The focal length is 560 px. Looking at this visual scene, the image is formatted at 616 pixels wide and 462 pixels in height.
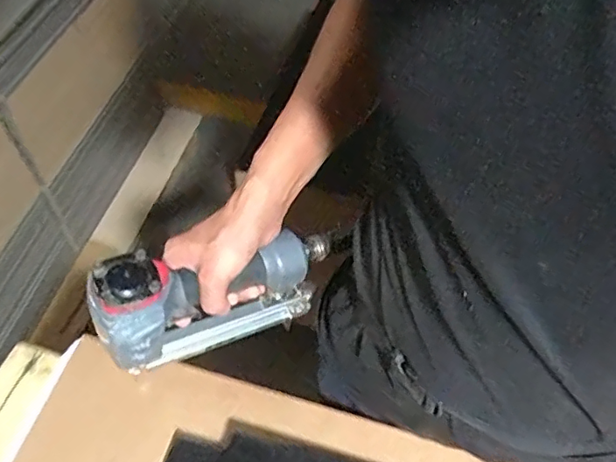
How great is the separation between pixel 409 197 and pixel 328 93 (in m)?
0.19

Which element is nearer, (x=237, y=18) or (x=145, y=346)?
(x=145, y=346)

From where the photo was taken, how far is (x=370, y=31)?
478 mm

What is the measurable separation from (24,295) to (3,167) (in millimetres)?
321

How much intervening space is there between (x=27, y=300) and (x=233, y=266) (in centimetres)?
101.2

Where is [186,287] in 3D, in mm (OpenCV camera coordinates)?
(-110, 51, 505)

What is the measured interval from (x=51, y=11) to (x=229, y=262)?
912 mm

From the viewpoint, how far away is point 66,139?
1.31m

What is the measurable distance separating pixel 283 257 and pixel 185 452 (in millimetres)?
220

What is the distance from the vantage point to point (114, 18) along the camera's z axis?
139.9cm

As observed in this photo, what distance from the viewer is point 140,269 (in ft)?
1.54

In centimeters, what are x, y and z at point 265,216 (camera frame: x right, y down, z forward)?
(-3.8, -1.3, 49.6)

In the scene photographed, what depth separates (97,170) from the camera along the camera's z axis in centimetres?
145.5

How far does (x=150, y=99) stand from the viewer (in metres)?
1.65

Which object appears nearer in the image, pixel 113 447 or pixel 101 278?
pixel 101 278

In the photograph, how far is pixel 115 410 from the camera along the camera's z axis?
57.5cm

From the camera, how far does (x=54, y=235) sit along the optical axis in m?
1.34

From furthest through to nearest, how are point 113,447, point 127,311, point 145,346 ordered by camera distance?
1. point 113,447
2. point 145,346
3. point 127,311

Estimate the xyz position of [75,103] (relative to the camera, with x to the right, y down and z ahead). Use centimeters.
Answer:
(-54.2, -29.7, 129.7)

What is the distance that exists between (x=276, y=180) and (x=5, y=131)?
2.805ft

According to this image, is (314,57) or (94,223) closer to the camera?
(314,57)

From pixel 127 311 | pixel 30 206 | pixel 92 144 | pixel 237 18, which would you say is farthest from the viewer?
pixel 237 18

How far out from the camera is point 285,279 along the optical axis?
544 mm
